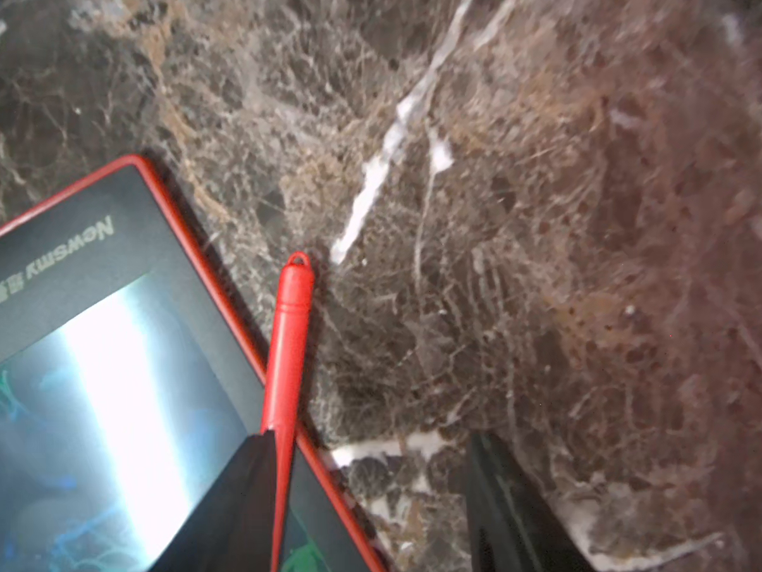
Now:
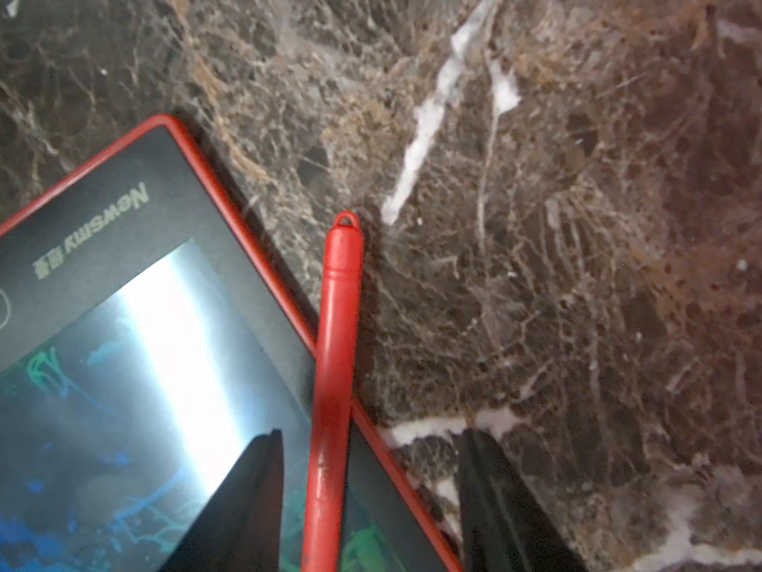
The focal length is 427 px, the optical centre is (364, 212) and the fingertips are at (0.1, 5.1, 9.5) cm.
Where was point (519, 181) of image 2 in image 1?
[450, 231]
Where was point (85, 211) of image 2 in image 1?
[50, 240]
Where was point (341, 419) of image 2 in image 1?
[287, 441]
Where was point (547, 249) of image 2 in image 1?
[472, 291]
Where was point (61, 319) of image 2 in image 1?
[16, 343]
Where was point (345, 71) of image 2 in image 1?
[304, 127]
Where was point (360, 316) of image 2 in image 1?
[308, 346]
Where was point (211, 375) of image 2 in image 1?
[160, 400]
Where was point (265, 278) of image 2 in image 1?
[221, 308]
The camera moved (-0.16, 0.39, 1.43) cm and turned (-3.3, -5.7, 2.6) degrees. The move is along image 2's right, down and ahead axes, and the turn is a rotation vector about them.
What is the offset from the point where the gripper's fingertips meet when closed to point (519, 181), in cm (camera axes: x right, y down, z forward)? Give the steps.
Match in image 1: (450, 231)
Lens distortion: small
With the camera's turn undone = (450, 231) rotated by (3.3, 5.7, -2.6) degrees = (495, 202)
Disparity in x = 495 - 519 = -24 px
Pixels from centre = 495 - 364 = 131 px
Depth = (focal length × move right - pixels from centre × move ahead) / disparity = (427 × (-0.16) - 131 × 1.43) / (-24) = (-68.32 - 187.33) / (-24) = -255.65 / (-24) = 10.7 cm
Right of the camera = (x - centre x) × depth / focal length = (519 - 364) × 10.7 / 427 = 3.9 cm
Down from the camera = (y - centre y) × depth / focal length = (181 - 212) × 10.7 / 427 = -0.8 cm
From the fingertips = (right, down, depth) - fingertips = (3.9, -0.8, 10.7) - (0.1, 5.1, 9.5) = (3.8, -5.9, 1.2) cm
If I closed now, would that point be between the fingertips? no
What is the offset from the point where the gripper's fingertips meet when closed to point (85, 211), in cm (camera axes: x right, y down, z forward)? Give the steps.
Match in image 1: (50, 240)
Lens distortion: small
With the camera's turn undone = (50, 240) rotated by (3.3, 5.7, -2.6) degrees = (113, 227)
Disparity in x = 113 - 85 = 28 px
Pixels from centre = 113 - 364 = -251 px
Depth = (focal length × move right - pixels from centre × move ahead) / disparity = (427 × (-0.16) - (-251) × 1.43) / 28 = (-68.32 - (-358.93)) / 28 = 290.61 / 28 = 10.4 cm
Right of the camera = (x - centre x) × depth / focal length = (85 - 364) × 10.4 / 427 = -6.8 cm
Down from the camera = (y - centre y) × depth / focal length = (211 - 212) × 10.4 / 427 = 0.0 cm
From the fingertips = (right, down, depth) - fingertips = (-6.8, 0.0, 10.4) - (0.1, 5.1, 9.5) = (-6.9, -5.1, 0.9) cm
If I closed now, would that point be between the fingertips? no
